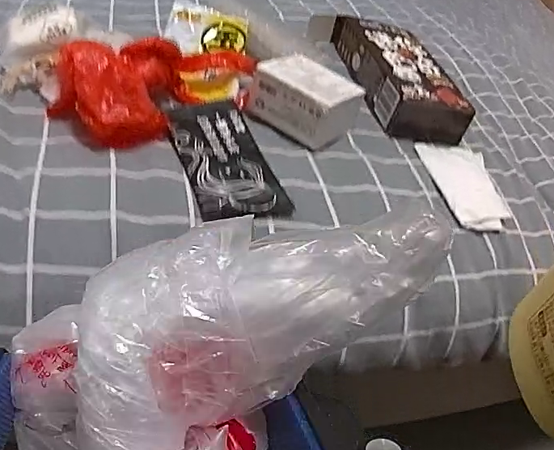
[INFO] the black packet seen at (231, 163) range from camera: 33.7 cm
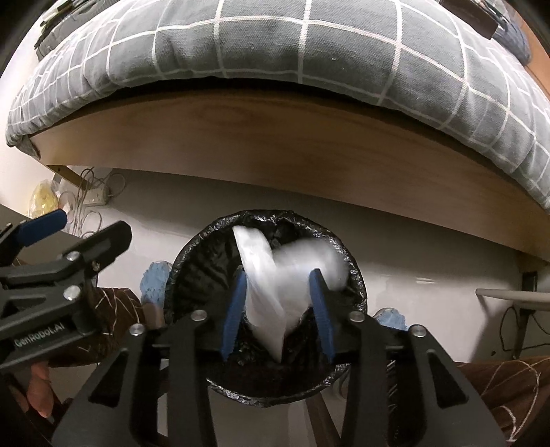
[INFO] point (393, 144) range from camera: 15.6 cm
